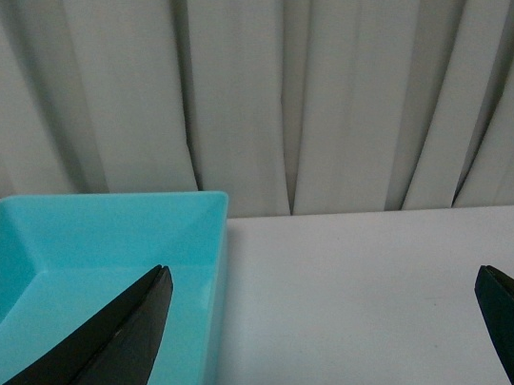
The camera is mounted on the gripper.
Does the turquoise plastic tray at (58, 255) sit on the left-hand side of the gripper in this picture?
Yes.
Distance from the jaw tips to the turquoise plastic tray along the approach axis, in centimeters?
Around 26.6 cm.
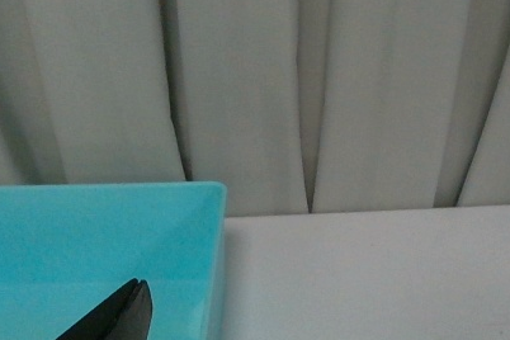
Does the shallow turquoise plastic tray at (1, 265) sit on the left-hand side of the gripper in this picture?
Yes.
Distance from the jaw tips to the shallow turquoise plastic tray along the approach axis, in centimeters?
Around 26.7 cm.
